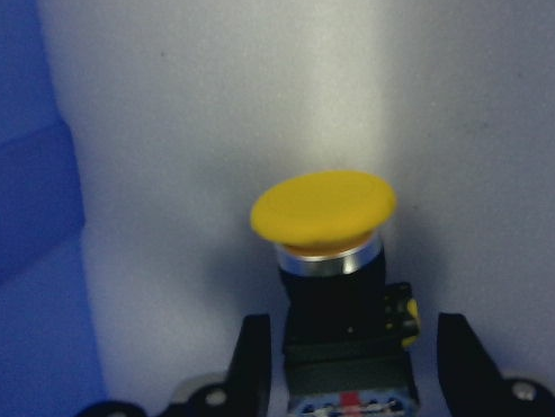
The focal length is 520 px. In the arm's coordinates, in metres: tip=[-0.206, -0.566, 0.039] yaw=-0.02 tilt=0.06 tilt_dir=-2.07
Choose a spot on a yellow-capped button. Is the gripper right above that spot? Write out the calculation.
Yellow-capped button: at (331, 206)
Where the gripper would land: (353, 344)
Offset right in the picture ≈ -0.006 m
Offset up in the picture ≈ 0.047 m
Picture right, in the arm's axes = (cos(yaw), sin(yaw)) = (cos(-0.02), sin(-0.02)) = (1.000, -0.020)
Picture up, in the arm's axes = (-sin(yaw), cos(yaw)) = (0.020, 1.000)
Move = offset right × picture right + offset up × picture up = -0.006 × (1.000, -0.020) + 0.047 × (0.020, 1.000) = (-0.005, 0.047) m
New position = tip + move = (-0.206, -0.566) + (-0.005, 0.047) = (-0.211, -0.519) m
Distance to move = √((-0.005)² + 0.047²) = 0.047 m
Lined up (within 0.02 m)? 0.047 ≥ 0.02, so no
